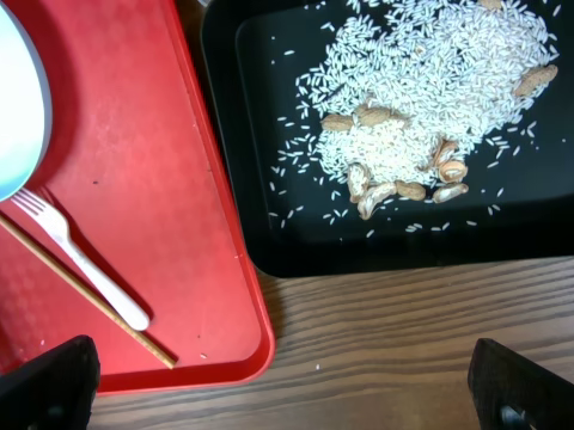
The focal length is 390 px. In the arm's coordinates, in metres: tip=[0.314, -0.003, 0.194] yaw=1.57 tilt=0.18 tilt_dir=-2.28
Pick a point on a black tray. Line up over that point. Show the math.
Black tray: at (569, 215)
Spot straight below the gripper: (323, 179)
Offset right in the image ~ 0.169 m
Offset up in the image ~ -0.019 m
Image right, in the arm's axes = (cos(yaw), sin(yaw)) = (cos(1.57), sin(1.57)) = (0.001, 1.000)
Image up, in the arm's axes = (-sin(yaw), cos(yaw)) = (-1.000, 0.001)
Move = offset right * image right + offset up * image up = 0.169 * (0.001, 1.000) + (-0.019) * (-1.000, 0.001) = (0.019, 0.169) m
New position = tip + move = (0.314, -0.003) + (0.019, 0.169) = (0.333, 0.166) m
Distance to move = sqrt(0.019**2 + 0.169**2) = 0.170 m
Already lined up (within 0.02 m)? 0.170 >= 0.02, so no
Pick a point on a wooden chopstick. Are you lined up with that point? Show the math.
Wooden chopstick: at (17, 233)
Spot straight below the gripper: (323, 179)
Offset right in the image ~ -0.271 m
Offset up in the image ~ -0.060 m
Image right, in the arm's axes = (cos(yaw), sin(yaw)) = (cos(1.57), sin(1.57)) = (0.001, 1.000)
Image up, in the arm's axes = (-sin(yaw), cos(yaw)) = (-1.000, 0.001)
Move = offset right * image right + offset up * image up = -0.271 * (0.001, 1.000) + (-0.060) * (-1.000, 0.001) = (0.060, -0.271) m
New position = tip + move = (0.314, -0.003) + (0.060, -0.271) = (0.374, -0.274) m
Distance to move = sqrt(0.060**2 + (-0.271)**2) = 0.278 m
Lined up (within 0.02 m)? 0.278 >= 0.02, so no
